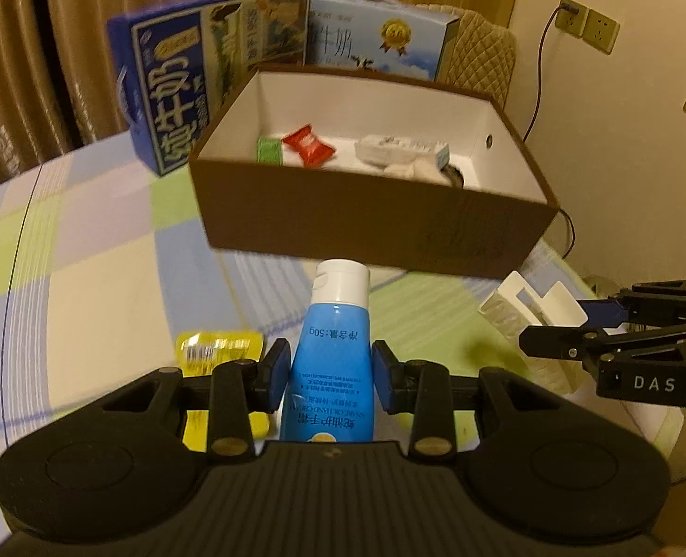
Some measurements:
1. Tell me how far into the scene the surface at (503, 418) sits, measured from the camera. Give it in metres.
0.068
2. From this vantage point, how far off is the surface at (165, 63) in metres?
0.308
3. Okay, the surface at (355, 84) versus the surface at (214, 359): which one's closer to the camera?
surface at (214, 359)
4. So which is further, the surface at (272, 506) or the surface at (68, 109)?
surface at (68, 109)
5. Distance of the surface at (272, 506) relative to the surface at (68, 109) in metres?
1.597
